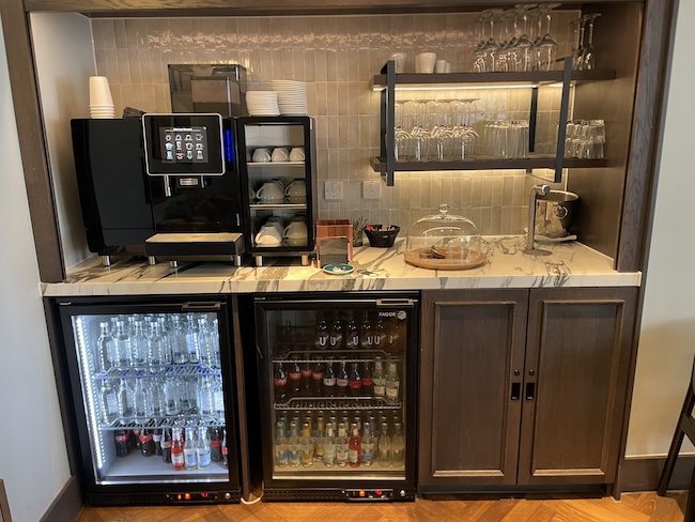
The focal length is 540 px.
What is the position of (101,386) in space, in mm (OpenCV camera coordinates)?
(-1066, 543, 2336)

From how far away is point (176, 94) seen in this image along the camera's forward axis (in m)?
2.38

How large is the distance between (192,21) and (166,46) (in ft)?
0.57

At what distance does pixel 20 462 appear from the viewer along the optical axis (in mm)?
1902

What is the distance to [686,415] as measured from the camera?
7.01ft

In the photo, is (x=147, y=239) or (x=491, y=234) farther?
(x=491, y=234)

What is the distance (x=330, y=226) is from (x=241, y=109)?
696mm

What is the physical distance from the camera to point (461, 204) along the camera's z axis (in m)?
2.74

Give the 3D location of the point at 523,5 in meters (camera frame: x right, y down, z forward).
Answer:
(0.71, -1.02, 2.17)

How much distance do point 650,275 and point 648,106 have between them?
64cm

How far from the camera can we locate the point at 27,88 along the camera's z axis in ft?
6.36

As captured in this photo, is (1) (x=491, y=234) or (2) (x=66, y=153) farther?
(1) (x=491, y=234)

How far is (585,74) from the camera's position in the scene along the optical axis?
216 centimetres

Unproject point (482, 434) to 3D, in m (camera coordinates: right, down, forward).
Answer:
(0.57, 0.73, 2.28)

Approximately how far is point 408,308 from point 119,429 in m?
1.40

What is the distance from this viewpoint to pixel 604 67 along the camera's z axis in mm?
2254

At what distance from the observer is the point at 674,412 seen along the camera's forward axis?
2.27 meters

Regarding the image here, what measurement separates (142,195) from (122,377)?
30.7 inches

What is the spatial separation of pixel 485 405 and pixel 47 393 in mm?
1753

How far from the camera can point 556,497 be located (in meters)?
2.37
